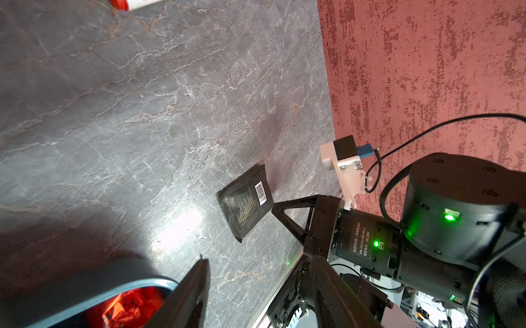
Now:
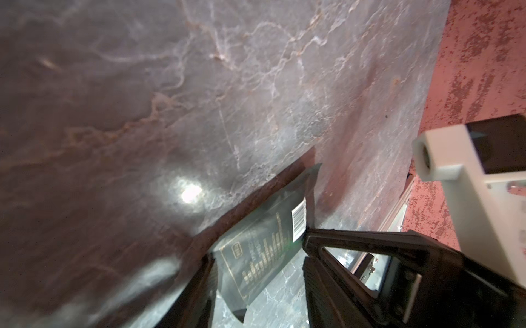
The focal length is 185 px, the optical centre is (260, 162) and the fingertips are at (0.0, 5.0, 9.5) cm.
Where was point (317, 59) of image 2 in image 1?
[233, 95]
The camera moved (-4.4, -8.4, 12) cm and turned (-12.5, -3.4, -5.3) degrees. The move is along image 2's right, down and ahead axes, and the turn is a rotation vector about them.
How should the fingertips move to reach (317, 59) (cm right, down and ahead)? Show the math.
In image 1: (233, 95)
Lens distortion: small
Corrected for the turn = (233, 95) rotated by (12.5, 3.4, 5.3) degrees = (251, 43)
Shift in x = 251 - 317 = -66 px
Pixels from centre = 251 - 260 = -9 px
Depth = (focal length * move right - pixels from centre * move ahead) / shift = (185 * (-4.4) - (-9) * 12) / (-66) = (-814 - (-108)) / (-66) = -706 / (-66) = 10.7 cm
Right of the camera: about 3.3 cm
Down from the camera: about -5.6 cm
Offset = (right, down, depth) - fingertips = (3.3, -5.6, 10.7) - (0.0, 5.0, 9.5) = (3.3, -10.6, 1.2) cm
Between the fingers? no
